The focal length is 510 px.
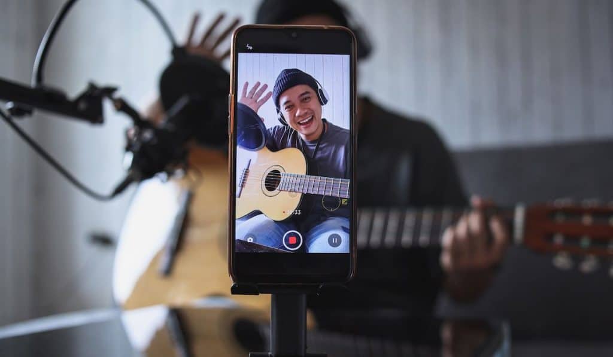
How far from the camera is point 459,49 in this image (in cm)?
147

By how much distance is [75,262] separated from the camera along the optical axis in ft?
6.76

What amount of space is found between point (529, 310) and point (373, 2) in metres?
1.03

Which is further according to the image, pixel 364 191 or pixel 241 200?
pixel 364 191

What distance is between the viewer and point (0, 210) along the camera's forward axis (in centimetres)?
192

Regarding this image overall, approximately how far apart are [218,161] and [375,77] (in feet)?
2.92

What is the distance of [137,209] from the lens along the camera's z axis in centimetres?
81

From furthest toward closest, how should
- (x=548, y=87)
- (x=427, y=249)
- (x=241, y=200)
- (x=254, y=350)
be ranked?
(x=548, y=87) → (x=427, y=249) → (x=254, y=350) → (x=241, y=200)

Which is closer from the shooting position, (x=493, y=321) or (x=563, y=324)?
(x=493, y=321)

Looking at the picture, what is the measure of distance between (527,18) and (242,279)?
1.38 meters

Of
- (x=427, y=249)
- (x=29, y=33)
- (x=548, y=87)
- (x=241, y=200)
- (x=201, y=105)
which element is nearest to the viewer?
(x=241, y=200)

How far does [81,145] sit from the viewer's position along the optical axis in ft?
6.79

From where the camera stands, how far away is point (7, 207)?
196 cm

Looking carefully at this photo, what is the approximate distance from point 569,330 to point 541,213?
0.53 meters

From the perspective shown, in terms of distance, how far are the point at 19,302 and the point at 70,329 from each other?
179 centimetres

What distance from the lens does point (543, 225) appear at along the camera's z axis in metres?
0.82

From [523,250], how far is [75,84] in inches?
72.3

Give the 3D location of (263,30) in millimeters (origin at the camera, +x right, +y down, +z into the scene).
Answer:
(-23, -77, 264)

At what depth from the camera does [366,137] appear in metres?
1.19

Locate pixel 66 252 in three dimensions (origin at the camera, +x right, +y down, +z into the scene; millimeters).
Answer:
(-980, 301, 2074)

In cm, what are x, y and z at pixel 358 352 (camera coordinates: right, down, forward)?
(4, 14, 42)

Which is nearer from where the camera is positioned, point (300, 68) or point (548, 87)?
point (300, 68)

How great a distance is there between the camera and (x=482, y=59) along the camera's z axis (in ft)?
4.71
